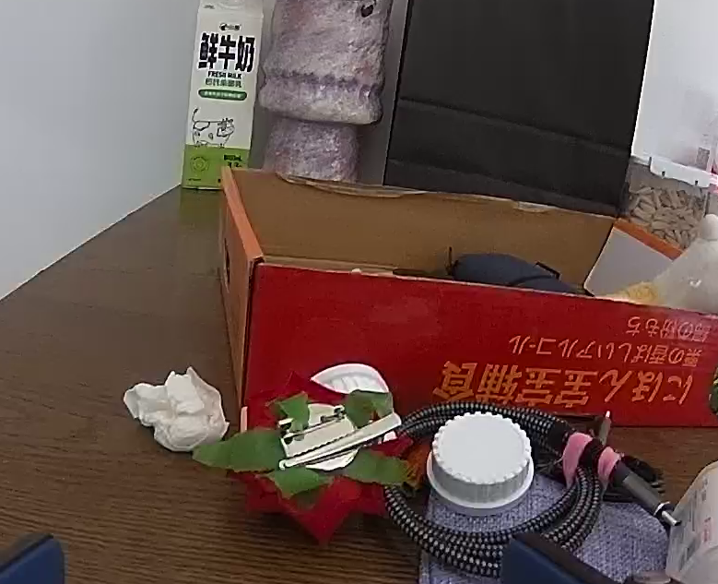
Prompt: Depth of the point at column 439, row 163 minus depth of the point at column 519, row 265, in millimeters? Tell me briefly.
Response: By about 217 mm.

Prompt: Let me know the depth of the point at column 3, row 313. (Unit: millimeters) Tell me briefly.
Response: Looks like 365 mm.

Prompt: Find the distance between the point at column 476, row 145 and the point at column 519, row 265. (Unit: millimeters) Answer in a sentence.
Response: It comes to 249 mm.

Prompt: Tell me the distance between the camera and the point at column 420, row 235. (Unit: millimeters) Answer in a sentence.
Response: The camera is 524 mm from the point at column 420, row 235.

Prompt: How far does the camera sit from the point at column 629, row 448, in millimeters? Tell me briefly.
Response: Around 326 mm.

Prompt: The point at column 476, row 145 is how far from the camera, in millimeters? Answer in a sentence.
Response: That's 703 mm.

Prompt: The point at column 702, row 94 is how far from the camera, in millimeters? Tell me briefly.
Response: Looks like 768 mm.

